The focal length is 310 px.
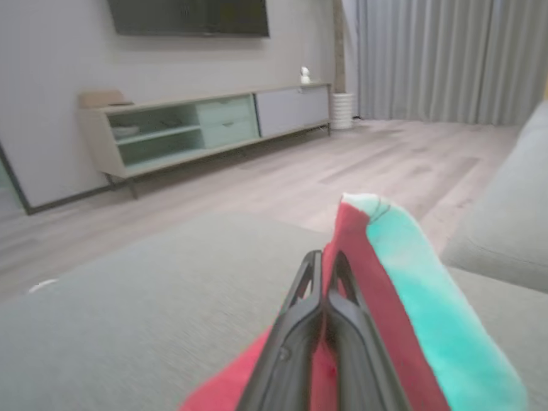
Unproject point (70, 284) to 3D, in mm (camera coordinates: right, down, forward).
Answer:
(-271, 106, 443)

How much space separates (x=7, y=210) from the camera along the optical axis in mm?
2049

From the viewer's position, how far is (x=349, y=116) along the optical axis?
10.816ft

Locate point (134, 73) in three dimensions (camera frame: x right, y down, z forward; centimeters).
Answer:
(-86.6, -81.9, 215.6)

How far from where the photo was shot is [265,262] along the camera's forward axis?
1.331 ft

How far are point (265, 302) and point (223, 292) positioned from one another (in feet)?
0.183

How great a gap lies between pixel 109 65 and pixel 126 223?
105.2 centimetres

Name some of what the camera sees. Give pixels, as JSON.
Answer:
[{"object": "teal band", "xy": [440, 311]}]

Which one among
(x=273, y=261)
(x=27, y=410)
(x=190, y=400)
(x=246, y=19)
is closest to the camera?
(x=190, y=400)

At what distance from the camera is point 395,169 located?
191.9 centimetres

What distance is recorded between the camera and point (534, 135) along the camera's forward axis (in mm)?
988

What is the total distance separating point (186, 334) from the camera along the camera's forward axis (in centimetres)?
29.9

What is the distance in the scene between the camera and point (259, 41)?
273.7 centimetres

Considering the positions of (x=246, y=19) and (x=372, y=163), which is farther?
(x=246, y=19)

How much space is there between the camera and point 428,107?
11.008ft

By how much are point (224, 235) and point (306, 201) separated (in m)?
1.106

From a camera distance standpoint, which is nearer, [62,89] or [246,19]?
[62,89]

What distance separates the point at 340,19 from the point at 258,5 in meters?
0.934
